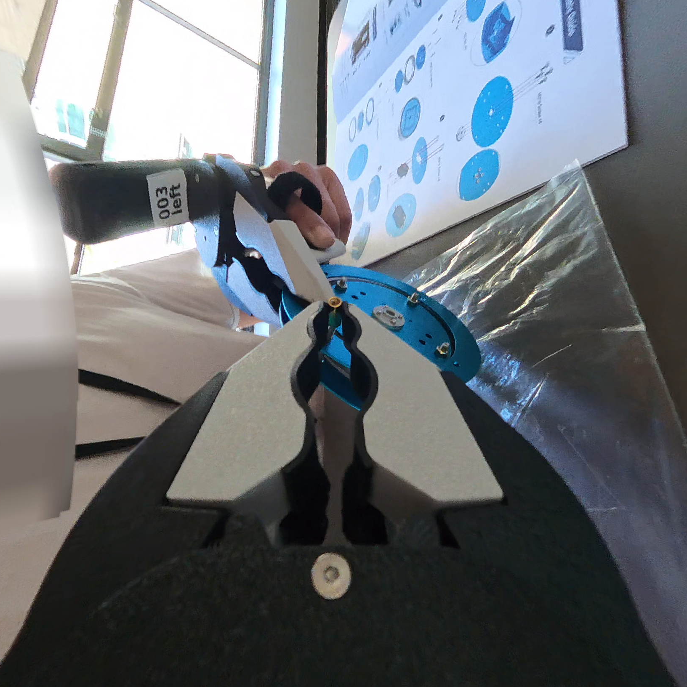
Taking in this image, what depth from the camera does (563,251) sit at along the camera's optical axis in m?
0.19

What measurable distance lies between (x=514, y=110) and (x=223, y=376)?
25.9cm

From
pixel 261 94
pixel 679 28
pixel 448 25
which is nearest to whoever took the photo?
pixel 679 28

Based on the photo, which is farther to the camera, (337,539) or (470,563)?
(337,539)

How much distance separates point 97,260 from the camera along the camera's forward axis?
170.7 cm

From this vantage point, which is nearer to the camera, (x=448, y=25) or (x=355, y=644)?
(x=355, y=644)

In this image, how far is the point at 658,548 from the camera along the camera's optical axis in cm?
14.5

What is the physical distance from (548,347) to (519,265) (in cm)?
5.4

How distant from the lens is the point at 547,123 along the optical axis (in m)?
0.21

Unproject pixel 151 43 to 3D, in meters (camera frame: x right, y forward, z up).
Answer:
(-1.142, 1.987, 1.778)

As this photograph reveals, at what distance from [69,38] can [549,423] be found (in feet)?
8.87

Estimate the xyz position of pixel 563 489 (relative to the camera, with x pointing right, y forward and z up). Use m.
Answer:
(0.042, 0.066, -0.028)

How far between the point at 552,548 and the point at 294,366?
6.8 centimetres

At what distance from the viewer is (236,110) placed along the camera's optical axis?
7.431 feet

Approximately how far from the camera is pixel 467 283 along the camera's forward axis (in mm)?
239

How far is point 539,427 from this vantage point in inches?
7.47

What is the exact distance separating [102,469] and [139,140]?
2.19 meters

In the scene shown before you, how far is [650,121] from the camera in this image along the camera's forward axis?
0.17 metres

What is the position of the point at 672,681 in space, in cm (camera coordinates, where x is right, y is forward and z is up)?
(4.2, 4.4, -4.3)

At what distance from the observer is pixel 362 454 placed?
0.07 m

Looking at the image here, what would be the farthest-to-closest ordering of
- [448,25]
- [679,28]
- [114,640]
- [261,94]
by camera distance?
[261,94] > [448,25] > [679,28] > [114,640]

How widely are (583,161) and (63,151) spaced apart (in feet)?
7.19

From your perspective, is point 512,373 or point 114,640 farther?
point 512,373
